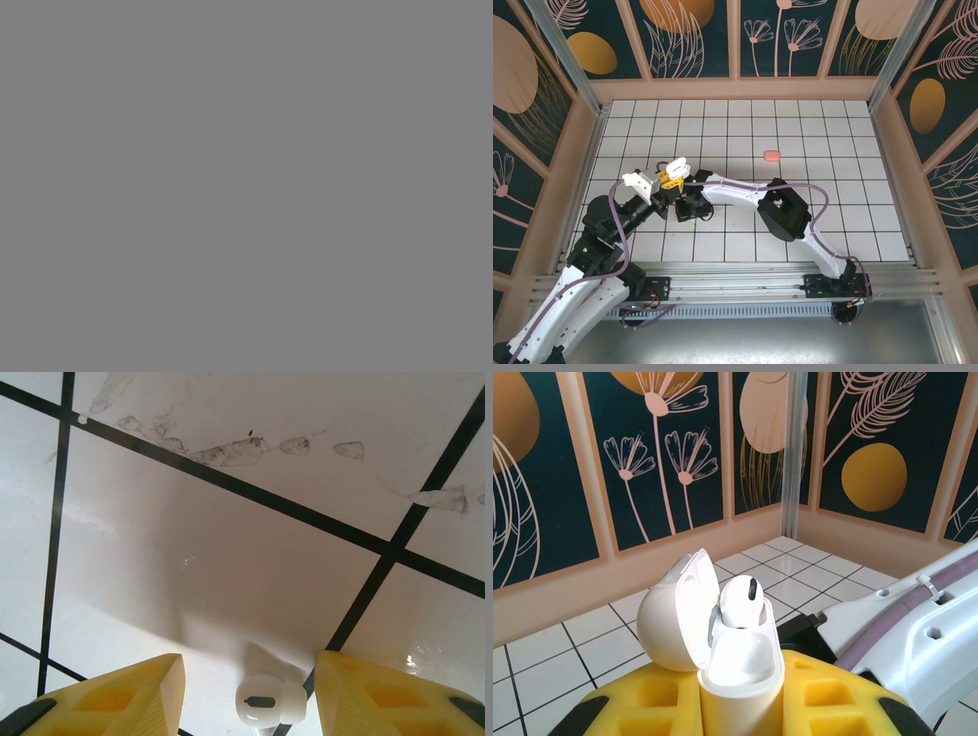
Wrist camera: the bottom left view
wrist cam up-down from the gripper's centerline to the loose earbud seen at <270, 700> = down: 0.2 in
